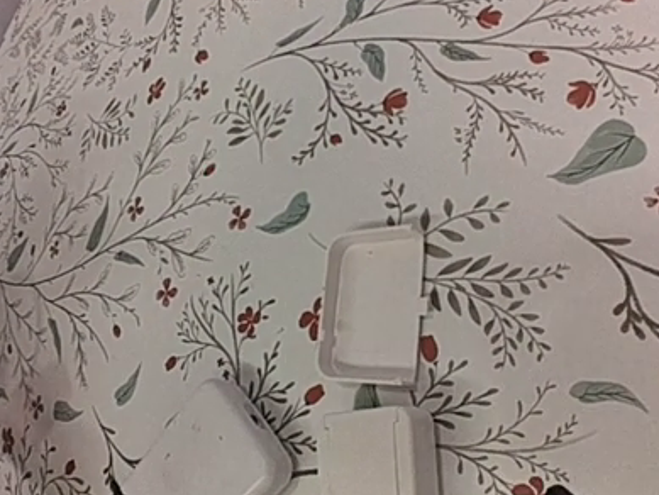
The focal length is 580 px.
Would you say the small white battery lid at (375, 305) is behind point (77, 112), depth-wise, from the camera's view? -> No
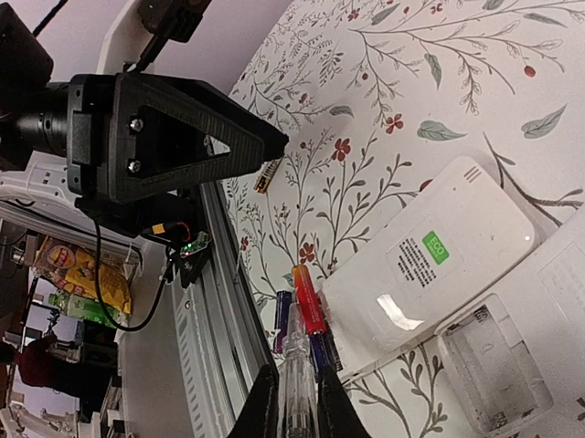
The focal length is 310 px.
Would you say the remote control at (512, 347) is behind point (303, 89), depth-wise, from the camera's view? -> No
